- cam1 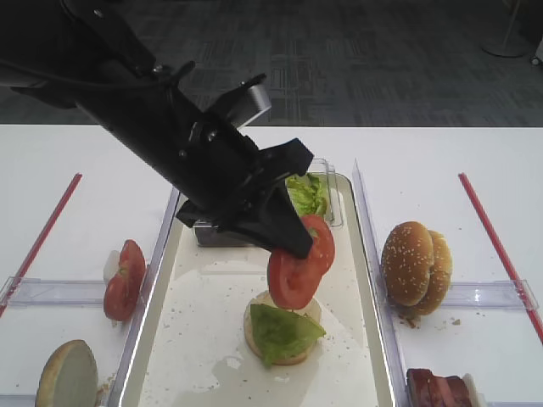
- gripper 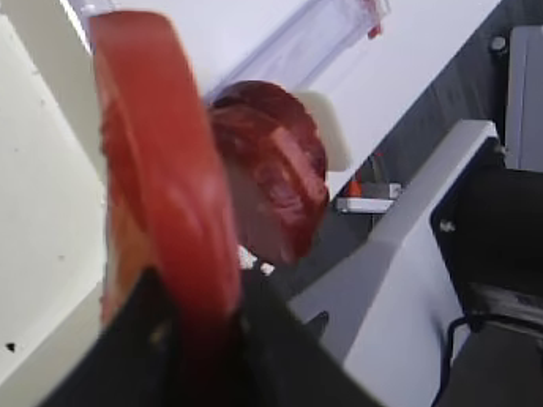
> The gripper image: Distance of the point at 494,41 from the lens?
I'd estimate 215.8 cm.
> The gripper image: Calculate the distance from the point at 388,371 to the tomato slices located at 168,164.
40.0 cm or so.
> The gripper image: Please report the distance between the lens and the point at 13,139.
Close to 26.2 cm.
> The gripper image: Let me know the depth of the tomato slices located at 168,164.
Depth: 10.3 cm.
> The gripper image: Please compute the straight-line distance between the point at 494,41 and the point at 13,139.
About 206.3 cm.
